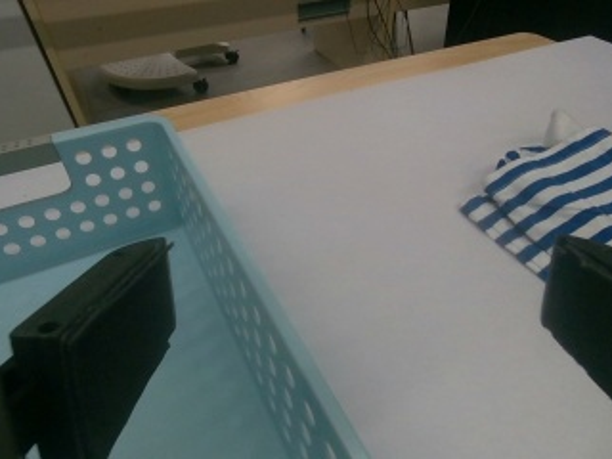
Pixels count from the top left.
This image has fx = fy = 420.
**Question:** How far off is point (x=599, y=196) from whoever took this picture? A rough figure will do.
**Answer:** 30 centimeters.

**Question:** Estimate the camera's range to point (x=410, y=144). A rough figure will do.
**Answer:** 38 centimeters.

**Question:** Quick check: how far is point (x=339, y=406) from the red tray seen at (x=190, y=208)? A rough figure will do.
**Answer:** Red tray not found.

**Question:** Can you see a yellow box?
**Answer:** No.

**Question:** Locate the garment and estimate the distance from the camera (centimetres).
**Answer:** (x=595, y=192), 30 centimeters

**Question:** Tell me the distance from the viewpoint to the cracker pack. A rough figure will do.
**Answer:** Not in frame.

